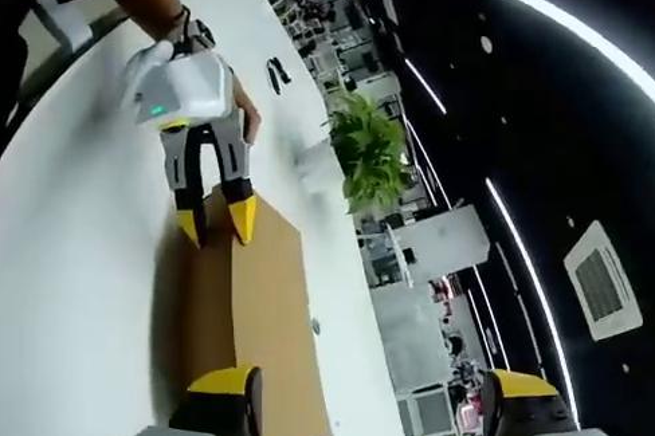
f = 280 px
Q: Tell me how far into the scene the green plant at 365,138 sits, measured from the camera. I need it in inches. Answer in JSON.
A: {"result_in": 27.2}
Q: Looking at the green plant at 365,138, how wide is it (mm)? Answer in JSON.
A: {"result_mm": 179}
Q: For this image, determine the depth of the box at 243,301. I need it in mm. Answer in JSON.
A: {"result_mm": 244}
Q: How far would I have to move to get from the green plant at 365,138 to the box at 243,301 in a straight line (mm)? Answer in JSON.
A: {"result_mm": 566}
